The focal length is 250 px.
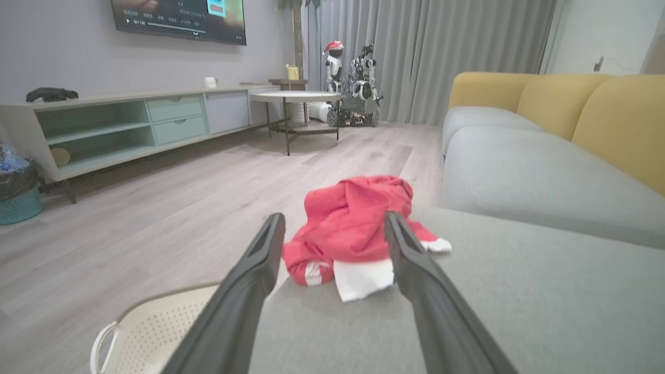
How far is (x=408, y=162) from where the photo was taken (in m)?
2.025

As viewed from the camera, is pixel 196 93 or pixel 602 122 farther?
pixel 196 93

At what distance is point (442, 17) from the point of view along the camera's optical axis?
3.123 metres

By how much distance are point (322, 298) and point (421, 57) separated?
3862mm

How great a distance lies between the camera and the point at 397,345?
25.2 cm

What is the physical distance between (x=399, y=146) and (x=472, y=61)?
1814 millimetres

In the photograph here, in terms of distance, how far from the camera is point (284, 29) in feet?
10.551

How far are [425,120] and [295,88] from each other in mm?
1914

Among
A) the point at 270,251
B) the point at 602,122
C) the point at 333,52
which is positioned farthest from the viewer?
the point at 333,52

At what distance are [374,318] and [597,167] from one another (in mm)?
1000

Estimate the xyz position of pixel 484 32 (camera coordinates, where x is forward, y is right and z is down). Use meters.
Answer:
(3.019, 1.871, -2.030)

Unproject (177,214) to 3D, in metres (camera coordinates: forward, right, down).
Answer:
(1.219, -0.751, 0.082)

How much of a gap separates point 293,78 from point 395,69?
4.965 feet

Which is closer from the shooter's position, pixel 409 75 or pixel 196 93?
pixel 196 93

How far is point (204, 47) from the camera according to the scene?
7.268 feet

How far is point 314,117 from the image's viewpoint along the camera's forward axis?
3.678 m

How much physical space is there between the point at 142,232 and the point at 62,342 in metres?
0.531

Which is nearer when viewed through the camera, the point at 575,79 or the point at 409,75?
the point at 575,79

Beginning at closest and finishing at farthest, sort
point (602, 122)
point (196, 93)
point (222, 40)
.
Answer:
point (602, 122) → point (196, 93) → point (222, 40)

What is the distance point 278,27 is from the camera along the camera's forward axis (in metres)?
3.094

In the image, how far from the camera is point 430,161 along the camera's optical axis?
2035 millimetres

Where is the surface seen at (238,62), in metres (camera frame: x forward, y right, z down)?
(2.617, -0.975, -1.422)

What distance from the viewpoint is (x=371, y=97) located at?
338.1cm
